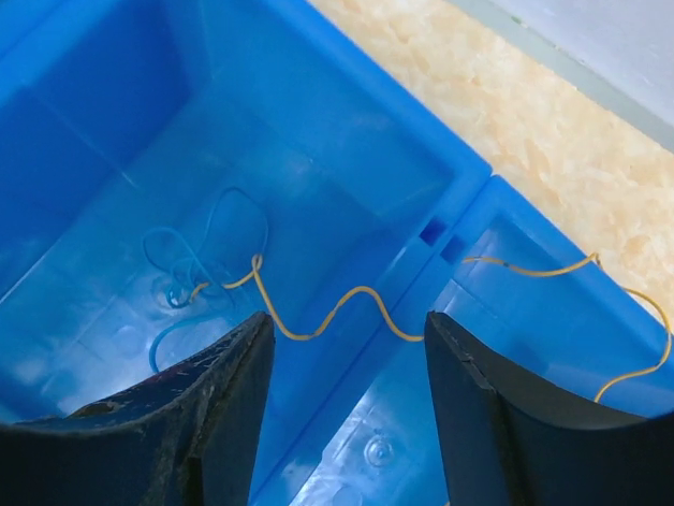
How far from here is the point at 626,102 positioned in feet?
1.100

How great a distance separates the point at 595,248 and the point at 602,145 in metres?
0.075

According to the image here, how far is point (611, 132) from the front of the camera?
32.5 centimetres

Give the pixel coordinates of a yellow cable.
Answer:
(364,288)

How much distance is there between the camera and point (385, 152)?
20.8 cm

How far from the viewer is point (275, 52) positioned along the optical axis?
0.205 metres

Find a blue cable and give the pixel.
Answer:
[156, 341]

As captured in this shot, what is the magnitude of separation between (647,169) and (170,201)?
33.1cm

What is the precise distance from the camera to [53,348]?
0.247m

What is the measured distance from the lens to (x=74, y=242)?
0.253 meters

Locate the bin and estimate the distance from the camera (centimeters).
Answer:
(69, 80), 17.0 centimeters

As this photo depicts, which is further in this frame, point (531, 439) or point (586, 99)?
point (586, 99)

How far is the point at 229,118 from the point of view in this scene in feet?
0.895

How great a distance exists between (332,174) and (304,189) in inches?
0.75

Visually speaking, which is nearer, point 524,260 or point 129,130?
point 524,260

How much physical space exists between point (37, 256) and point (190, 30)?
13.8 centimetres

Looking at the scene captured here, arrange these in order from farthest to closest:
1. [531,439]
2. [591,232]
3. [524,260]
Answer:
[591,232] > [524,260] > [531,439]

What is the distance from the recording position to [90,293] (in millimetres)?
253

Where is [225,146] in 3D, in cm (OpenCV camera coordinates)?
(-6.4, -6.1, 27.1)

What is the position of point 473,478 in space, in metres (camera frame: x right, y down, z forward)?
(0.027, 0.044, 0.088)
